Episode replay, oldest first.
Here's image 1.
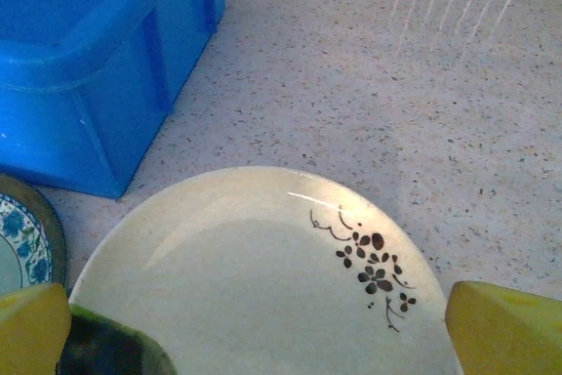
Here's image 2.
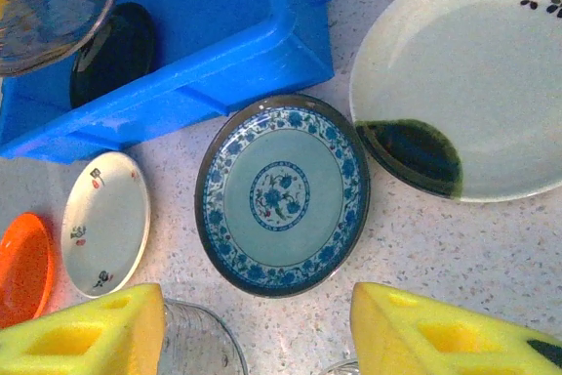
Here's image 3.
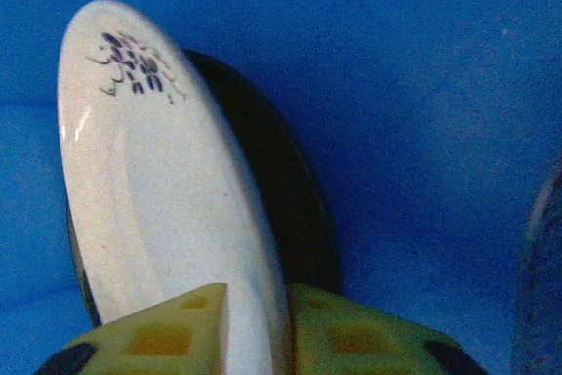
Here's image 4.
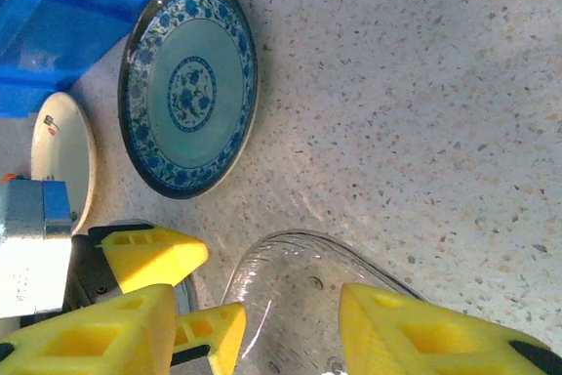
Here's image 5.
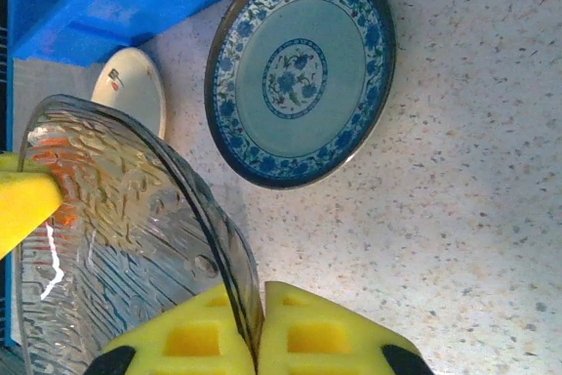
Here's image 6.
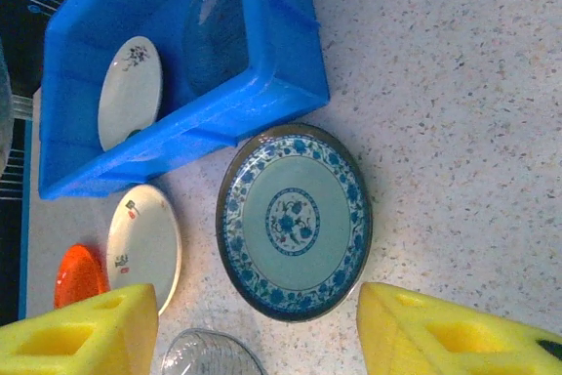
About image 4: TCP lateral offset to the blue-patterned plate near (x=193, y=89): Left 4.3 centimeters.
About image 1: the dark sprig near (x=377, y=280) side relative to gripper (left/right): Right.
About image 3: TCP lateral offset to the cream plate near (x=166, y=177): Left 3.1 centimeters.
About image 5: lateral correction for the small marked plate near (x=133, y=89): Left.
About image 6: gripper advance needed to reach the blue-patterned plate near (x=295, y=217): 18.5 centimeters.
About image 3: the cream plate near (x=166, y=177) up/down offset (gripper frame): Up 0.8 centimeters.
